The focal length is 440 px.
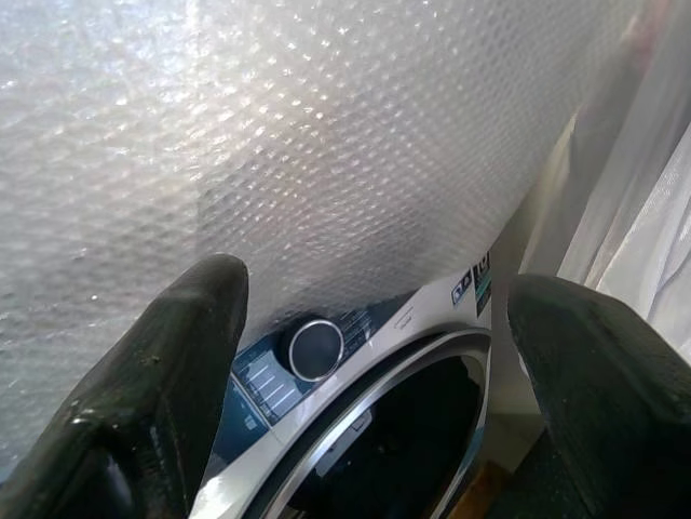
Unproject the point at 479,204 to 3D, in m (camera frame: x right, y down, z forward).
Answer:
(0.099, -0.039, 0.334)

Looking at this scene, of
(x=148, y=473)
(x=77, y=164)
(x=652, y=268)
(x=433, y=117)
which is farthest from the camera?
(x=652, y=268)

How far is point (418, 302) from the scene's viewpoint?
1.366ft

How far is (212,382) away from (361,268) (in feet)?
0.735

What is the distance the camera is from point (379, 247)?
0.952 feet

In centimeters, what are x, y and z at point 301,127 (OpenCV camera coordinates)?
(-2.2, -5.9, 20.1)

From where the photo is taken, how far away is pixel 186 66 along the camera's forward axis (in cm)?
16.1

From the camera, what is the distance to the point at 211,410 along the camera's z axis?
7.9cm

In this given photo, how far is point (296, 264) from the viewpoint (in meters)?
0.249

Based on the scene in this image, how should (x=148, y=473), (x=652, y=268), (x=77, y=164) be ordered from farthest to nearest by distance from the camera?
1. (x=652, y=268)
2. (x=77, y=164)
3. (x=148, y=473)

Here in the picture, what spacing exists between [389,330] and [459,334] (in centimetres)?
12.4

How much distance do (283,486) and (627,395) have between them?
1.206 feet

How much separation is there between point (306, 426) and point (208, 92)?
0.300 meters

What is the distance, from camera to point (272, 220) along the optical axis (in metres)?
0.215

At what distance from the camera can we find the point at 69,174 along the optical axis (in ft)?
0.498

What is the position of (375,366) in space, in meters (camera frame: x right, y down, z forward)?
(0.024, 0.104, 0.416)

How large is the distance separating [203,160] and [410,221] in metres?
0.150

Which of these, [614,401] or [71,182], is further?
[71,182]

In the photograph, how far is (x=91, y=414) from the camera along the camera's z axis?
0.054 meters

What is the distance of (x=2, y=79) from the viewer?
0.131 metres

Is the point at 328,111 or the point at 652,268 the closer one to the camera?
the point at 328,111

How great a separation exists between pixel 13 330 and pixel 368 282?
8.36 inches

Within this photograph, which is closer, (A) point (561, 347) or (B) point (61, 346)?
(A) point (561, 347)
